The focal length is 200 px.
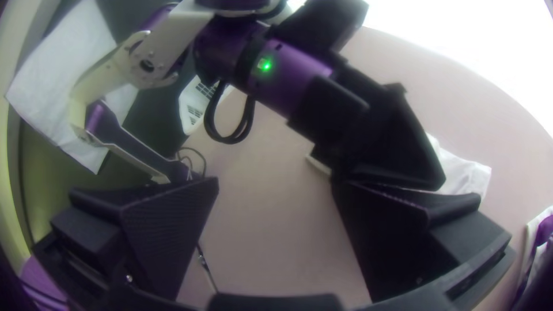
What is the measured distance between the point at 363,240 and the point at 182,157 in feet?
2.342

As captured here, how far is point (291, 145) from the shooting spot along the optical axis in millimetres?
436

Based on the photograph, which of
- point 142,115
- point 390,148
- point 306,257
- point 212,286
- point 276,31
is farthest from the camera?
point 142,115

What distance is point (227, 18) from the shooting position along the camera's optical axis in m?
0.130

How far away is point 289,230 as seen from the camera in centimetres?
34.0

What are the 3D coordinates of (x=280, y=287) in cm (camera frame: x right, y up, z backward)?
(0.6, -29.1, -28.5)

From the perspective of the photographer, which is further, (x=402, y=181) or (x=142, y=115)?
(x=142, y=115)

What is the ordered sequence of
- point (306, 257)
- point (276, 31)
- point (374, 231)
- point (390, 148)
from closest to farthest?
1. point (374, 231)
2. point (390, 148)
3. point (276, 31)
4. point (306, 257)

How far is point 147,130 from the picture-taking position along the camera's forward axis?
2.749 feet

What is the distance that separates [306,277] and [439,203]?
12.99 inches

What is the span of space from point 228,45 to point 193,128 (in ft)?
2.126

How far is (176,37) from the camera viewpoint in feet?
0.451

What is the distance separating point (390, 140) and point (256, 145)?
41.8 cm

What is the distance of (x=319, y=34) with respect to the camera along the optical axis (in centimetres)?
11.1

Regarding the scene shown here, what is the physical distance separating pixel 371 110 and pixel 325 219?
0.279 m

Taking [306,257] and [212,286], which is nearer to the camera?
[306,257]

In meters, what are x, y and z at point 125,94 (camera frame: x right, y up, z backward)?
(-0.760, 0.190, -0.768)

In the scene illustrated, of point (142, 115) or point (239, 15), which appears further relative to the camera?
point (142, 115)

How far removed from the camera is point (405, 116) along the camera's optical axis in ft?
0.290

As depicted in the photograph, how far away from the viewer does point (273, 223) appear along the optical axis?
36.5 centimetres

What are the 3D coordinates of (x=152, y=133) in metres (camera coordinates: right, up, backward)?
(-0.622, -0.007, -0.853)

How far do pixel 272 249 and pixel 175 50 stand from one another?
1.191 feet

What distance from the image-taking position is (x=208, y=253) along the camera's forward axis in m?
0.405
